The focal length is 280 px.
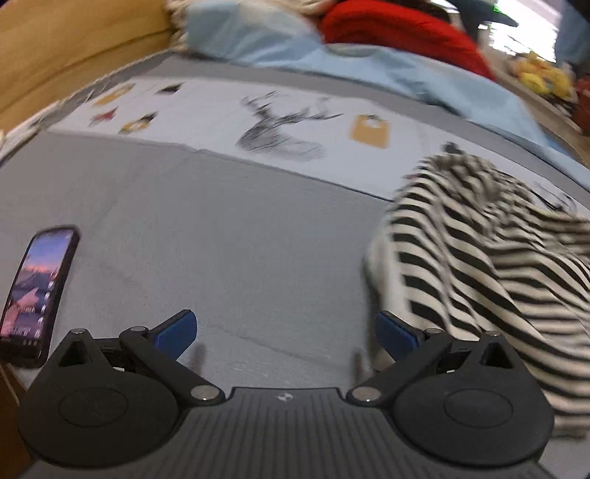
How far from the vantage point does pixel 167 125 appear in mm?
405

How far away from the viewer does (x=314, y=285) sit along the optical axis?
0.232m

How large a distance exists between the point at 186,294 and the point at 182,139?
268mm

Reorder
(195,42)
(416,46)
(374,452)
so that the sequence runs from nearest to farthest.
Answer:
1. (374,452)
2. (416,46)
3. (195,42)

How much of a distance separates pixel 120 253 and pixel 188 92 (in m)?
0.442

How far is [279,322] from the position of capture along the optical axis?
0.208 meters

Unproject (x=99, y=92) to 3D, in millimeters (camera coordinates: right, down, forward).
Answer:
(-529, -433, 547)

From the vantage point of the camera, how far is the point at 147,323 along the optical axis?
0.197 metres

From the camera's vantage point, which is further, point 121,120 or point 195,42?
point 195,42

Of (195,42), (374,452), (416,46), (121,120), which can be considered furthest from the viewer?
(195,42)

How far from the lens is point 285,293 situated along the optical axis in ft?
0.738

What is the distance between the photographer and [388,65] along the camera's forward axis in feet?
2.031

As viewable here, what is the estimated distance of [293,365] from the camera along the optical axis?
0.611ft

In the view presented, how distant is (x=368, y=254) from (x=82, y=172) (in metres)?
0.412

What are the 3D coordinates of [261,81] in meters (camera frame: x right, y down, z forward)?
(-0.063, -0.391, 0.568)

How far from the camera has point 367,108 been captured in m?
0.497

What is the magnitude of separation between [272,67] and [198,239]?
652mm

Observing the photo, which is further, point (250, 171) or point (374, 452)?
point (250, 171)

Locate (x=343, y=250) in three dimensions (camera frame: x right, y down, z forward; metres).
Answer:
(0.053, 0.004, 0.258)

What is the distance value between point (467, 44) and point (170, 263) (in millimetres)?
923

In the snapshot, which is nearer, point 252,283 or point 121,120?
point 252,283

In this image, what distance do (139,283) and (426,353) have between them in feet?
0.748

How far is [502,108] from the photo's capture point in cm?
52.9
